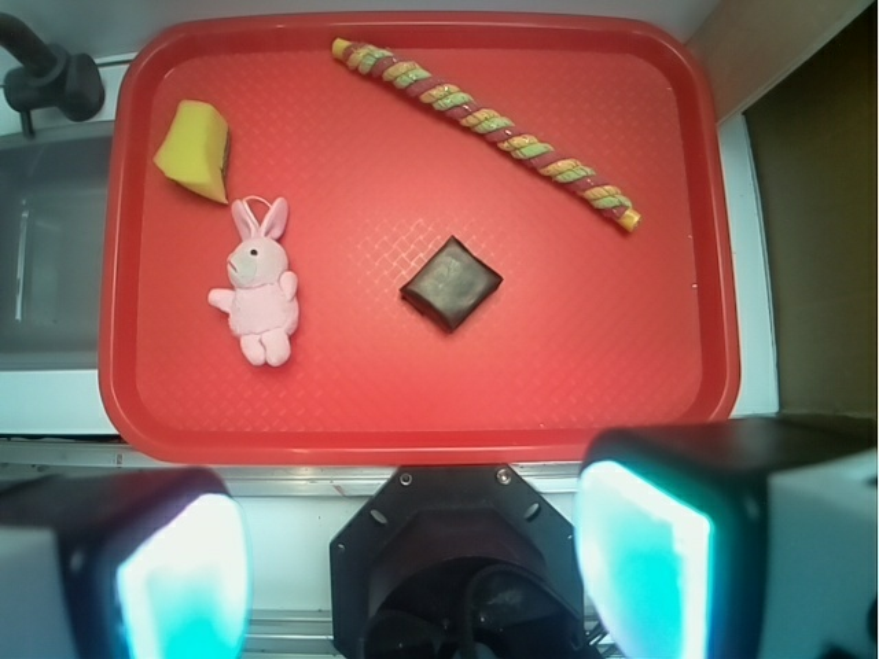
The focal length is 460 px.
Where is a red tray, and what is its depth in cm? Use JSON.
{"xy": [412, 413], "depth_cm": 29.1}
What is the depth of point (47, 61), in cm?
27.4
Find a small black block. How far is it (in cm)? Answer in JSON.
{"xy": [452, 282], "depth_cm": 27.4}
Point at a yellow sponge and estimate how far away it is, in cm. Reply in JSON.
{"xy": [194, 148], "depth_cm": 27.2}
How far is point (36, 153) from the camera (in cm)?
30.8
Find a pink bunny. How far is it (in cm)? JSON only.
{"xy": [256, 284], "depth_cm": 26.8}
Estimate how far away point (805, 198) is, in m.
0.27
